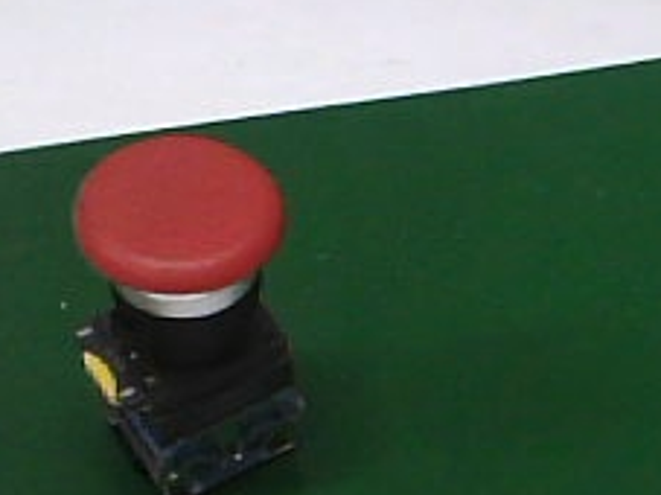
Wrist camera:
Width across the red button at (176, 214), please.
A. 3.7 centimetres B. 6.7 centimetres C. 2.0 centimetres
A.
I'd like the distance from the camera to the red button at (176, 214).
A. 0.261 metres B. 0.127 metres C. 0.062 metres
A.
